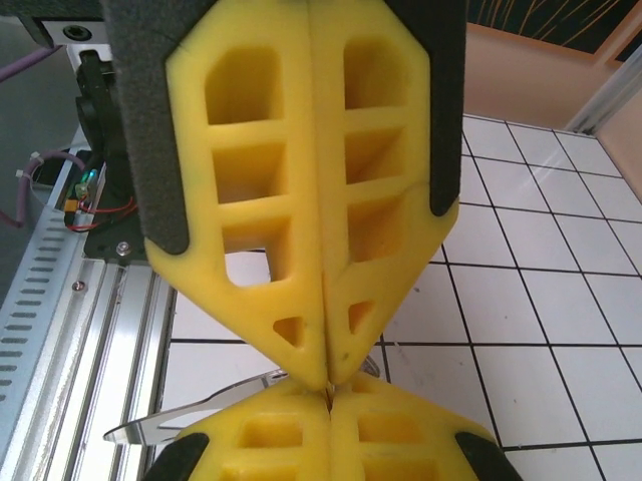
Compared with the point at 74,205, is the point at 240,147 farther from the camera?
No
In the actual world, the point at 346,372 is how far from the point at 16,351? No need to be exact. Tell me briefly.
I'd say 35 centimeters.
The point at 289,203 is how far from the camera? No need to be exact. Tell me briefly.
Depth: 6 centimeters.
